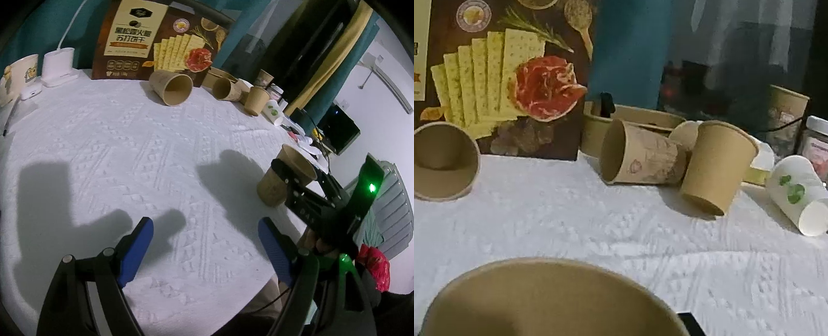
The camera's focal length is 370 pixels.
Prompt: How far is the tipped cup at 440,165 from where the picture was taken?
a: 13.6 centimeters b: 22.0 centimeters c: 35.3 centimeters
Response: c

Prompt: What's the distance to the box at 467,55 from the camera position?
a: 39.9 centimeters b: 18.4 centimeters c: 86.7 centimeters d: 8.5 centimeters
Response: a

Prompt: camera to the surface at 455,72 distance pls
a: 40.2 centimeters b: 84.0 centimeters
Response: a

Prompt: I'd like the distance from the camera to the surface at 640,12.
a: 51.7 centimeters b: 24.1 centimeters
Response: a

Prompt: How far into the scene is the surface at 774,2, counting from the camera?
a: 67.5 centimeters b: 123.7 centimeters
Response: b

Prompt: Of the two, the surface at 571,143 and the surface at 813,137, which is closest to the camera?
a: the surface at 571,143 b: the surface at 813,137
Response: a

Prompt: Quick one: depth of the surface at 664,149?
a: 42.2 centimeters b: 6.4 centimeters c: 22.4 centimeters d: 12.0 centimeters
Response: a

